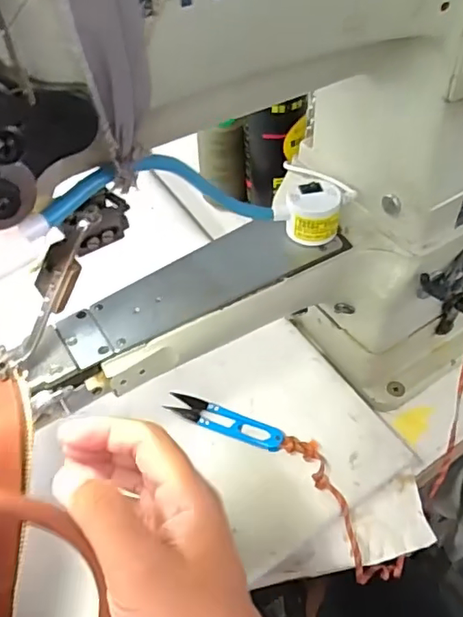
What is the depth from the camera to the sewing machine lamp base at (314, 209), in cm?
36.7
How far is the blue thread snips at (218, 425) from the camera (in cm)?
43.1
